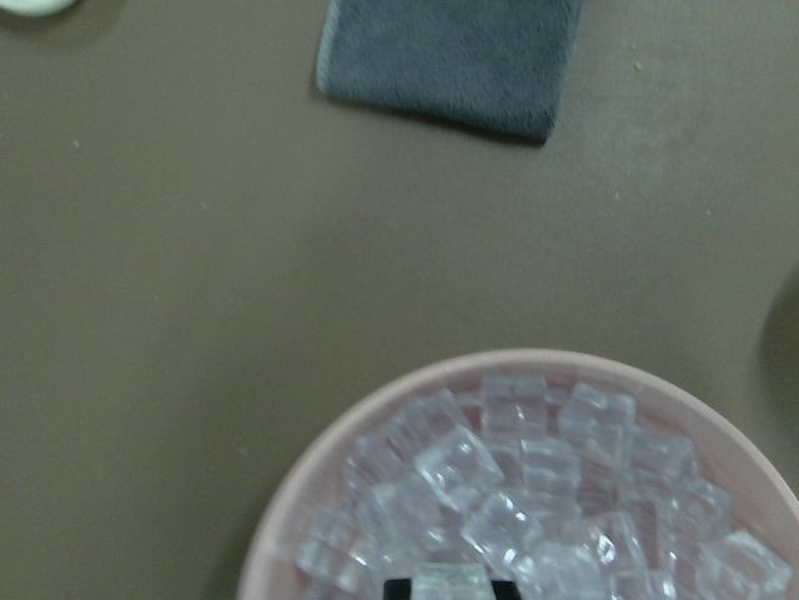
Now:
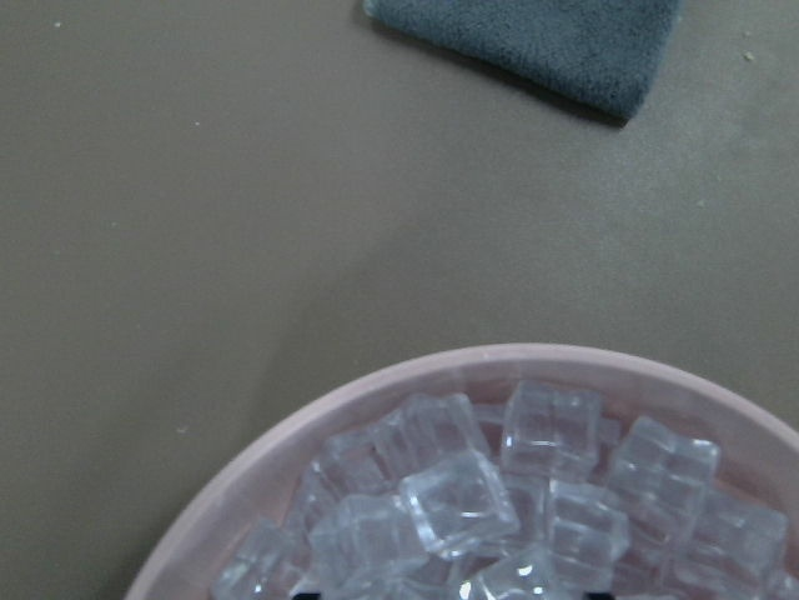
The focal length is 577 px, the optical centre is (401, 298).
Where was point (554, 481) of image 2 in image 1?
[524, 441]
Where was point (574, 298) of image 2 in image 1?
[528, 291]
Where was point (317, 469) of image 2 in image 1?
[351, 463]
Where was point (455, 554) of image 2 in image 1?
[462, 505]
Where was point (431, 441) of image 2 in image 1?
[429, 429]
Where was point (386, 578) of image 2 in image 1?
[418, 530]
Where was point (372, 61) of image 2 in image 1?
[333, 129]
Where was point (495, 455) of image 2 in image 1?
[477, 430]
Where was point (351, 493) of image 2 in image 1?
[379, 476]
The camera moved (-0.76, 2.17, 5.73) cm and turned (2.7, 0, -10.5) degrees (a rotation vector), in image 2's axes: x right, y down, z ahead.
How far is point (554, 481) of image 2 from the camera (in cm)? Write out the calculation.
In image 1: (524, 441)
Lens distortion: small
With the camera's turn undone = (524, 441) rotated by (-2.7, 0, 10.5) degrees = (495, 491)
Shift in x = 495 - 554 = -59 px
Pixels from centre = 495 - 401 = 94 px
Depth = (focal length * move right - pixels from centre * move ahead) / shift = (577 * (-0.76) - 94 * 5.73) / (-59) = (-438.52 - 538.62) / (-59) = -977.14 / (-59) = 16.6 cm
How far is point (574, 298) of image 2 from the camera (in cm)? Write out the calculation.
In image 1: (528, 291)
Lens distortion: small
With the camera's turn undone = (528, 291) rotated by (-2.7, 0, 10.5) degrees = (525, 341)
Shift in x = 525 - 574 = -49 px
Pixels from centre = 525 - 401 = 124 px
Depth = (focal length * move right - pixels from centre * move ahead) / shift = (577 * (-0.76) - 124 * 5.73) / (-49) = (-438.52 - 710.52) / (-49) = -1149.04 / (-49) = 23.4 cm
